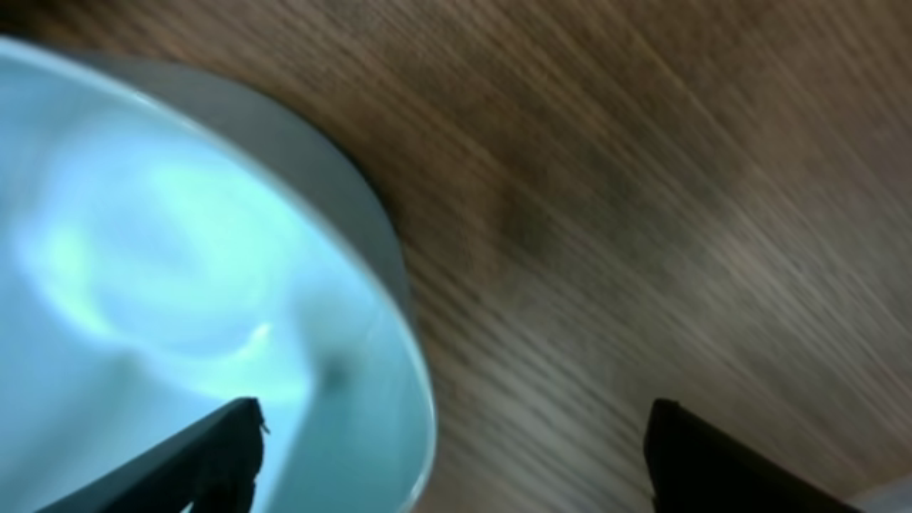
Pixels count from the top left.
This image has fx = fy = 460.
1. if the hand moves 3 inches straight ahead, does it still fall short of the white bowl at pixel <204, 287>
No.
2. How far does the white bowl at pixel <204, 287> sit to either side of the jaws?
For the white bowl at pixel <204, 287>: 2.6 inches to the left.
